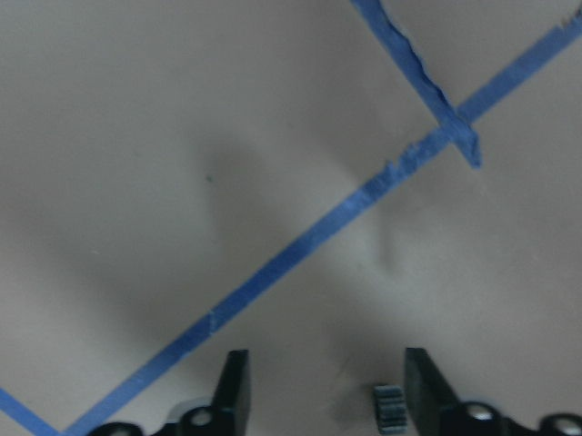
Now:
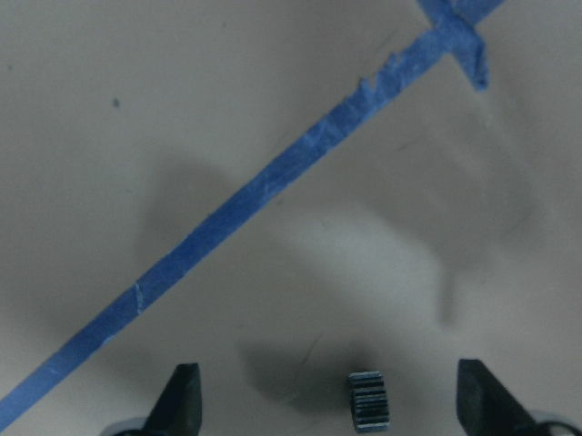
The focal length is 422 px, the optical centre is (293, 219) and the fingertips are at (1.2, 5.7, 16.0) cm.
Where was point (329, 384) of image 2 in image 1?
[359, 395]
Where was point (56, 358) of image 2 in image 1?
[143, 370]
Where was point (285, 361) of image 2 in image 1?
[323, 375]
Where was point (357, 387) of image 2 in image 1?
[381, 398]
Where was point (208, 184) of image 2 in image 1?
[269, 237]
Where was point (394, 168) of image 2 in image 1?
[411, 225]
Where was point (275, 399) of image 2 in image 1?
[314, 408]
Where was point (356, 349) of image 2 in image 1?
[380, 365]
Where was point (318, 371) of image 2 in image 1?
[349, 384]
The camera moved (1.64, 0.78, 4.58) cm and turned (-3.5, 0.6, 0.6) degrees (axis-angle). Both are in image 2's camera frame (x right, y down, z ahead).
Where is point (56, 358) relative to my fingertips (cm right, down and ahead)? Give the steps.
Same point in image 1: (143, 370)
Lens distortion: small
Without the rotation = (143, 370) rotated by (3.5, -0.6, -0.6) degrees = (142, 344)
Parallax in x = 142 - 56 = 86 px
Pixels from centre = 142 - 293 = -151 px
Depth = (focal length × move right - pixels from centre × move ahead) / parallax = (422 × 1.64 - (-151) × 4.58) / 86 = (692.08 - (-691.58)) / 86 = 1383.66 / 86 = 16.1 cm
Right of the camera = (x - centre x) × depth / focal length = (56 - 293) × 16.1 / 422 = -9.0 cm
Down from the camera = (y - centre y) × depth / focal length = (358 - 219) × 16.1 / 422 = 5.3 cm
From the fingertips = (right, down, depth) - fingertips = (-9.0, 5.3, 16.1) - (1.2, 5.7, 16.0) = (-10.2, -0.4, 0.1) cm
Between the fingers? no
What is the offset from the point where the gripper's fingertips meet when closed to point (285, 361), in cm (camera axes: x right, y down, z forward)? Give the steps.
Same point in image 1: (323, 375)
Lens distortion: small
Without the rotation = (323, 375) rotated by (3.5, -0.6, -0.6) degrees = (319, 346)
Parallax in x = 319 - 285 = 34 px
Pixels from centre = 319 - 293 = 26 px
Depth = (focal length × move right - pixels from centre × move ahead) / parallax = (422 × 1.64 - 26 × 4.58) / 34 = (692.08 - 119.08) / 34 = 573 / 34 = 16.9 cm
Right of the camera = (x - centre x) × depth / focal length = (285 - 293) × 16.9 / 422 = -0.3 cm
Down from the camera = (y - centre y) × depth / focal length = (361 - 219) × 16.9 / 422 = 5.7 cm
From the fingertips = (right, down, depth) - fingertips = (-0.3, 5.7, 16.9) - (1.2, 5.7, 16.0) = (-1.5, 0.0, 0.9) cm
Between the fingers? maybe
